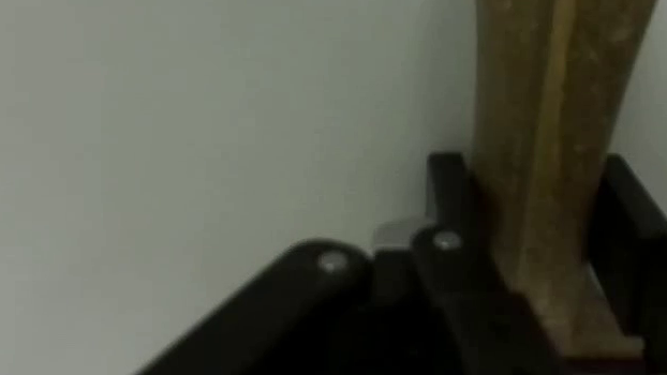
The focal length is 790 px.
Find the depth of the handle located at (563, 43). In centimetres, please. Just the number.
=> 12.6
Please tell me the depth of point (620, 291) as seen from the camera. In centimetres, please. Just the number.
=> 14.4
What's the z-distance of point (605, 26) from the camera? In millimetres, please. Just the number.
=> 124
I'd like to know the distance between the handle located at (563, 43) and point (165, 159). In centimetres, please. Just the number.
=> 8.6
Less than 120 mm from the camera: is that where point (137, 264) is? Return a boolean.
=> false
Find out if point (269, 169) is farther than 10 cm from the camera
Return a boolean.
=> true
